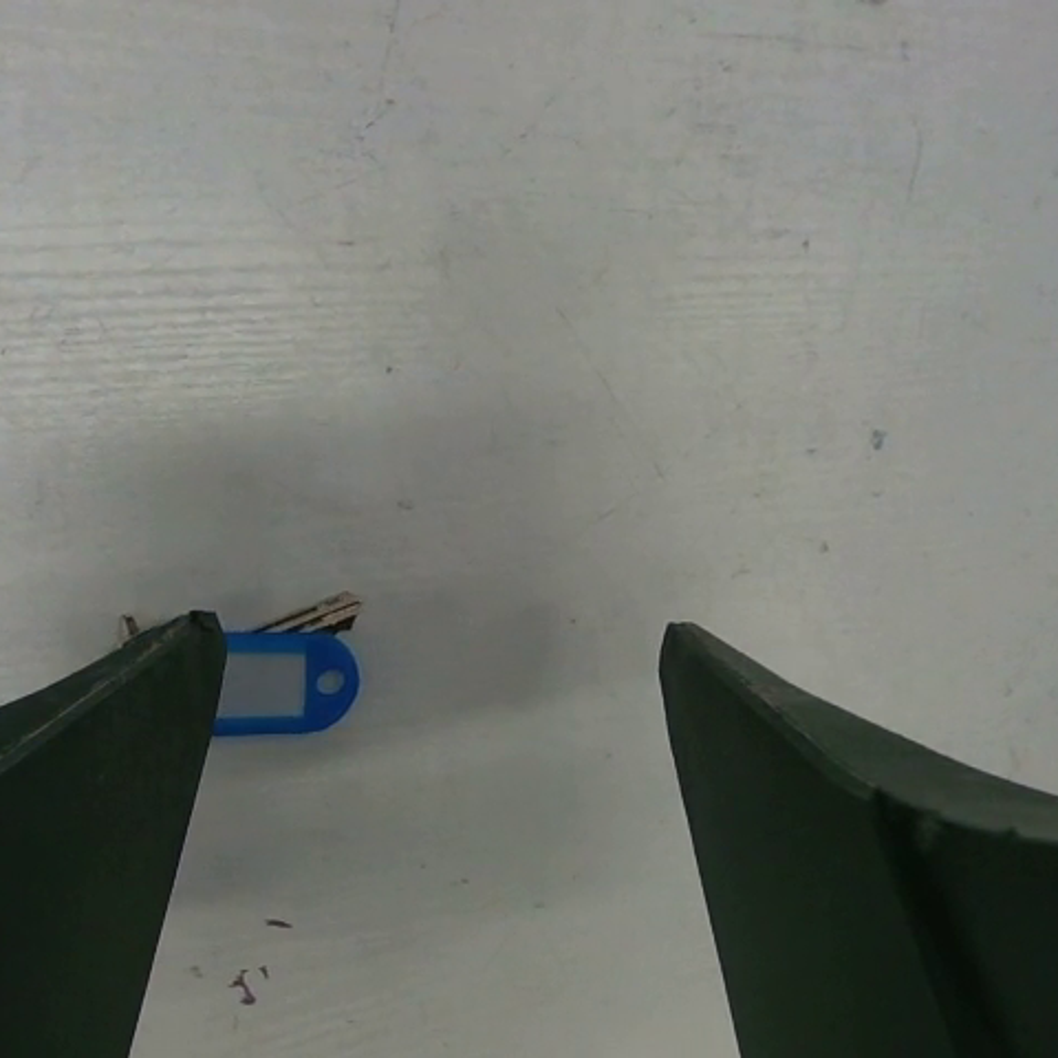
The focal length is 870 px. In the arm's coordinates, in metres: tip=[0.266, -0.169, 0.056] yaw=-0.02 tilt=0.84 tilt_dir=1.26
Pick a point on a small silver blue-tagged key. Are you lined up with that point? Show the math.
Small silver blue-tagged key: at (289, 673)
Going straight down, the gripper lands at: (386, 601)
Gap right in the picture ≈ -0.021 m
Gap up in the picture ≈ -0.014 m
Picture right, in the arm's axes = (cos(yaw), sin(yaw)) = (cos(-0.02), sin(-0.02)) = (1.000, -0.020)
Picture up, in the arm's axes = (-sin(yaw), cos(yaw)) = (0.020, 1.000)
Move = gap right × picture right + gap up × picture up = -0.021 × (1.000, -0.020) + (-0.014) × (0.020, 1.000) = (-0.021, -0.014) m
Target = tip + move = (0.266, -0.169) + (-0.021, -0.014) = (0.245, -0.183) m
Length of the move = √((-0.021)² + (-0.014)²) = 0.025 m
Lined up (within 0.02 m)? 0.025 ≥ 0.02, so no
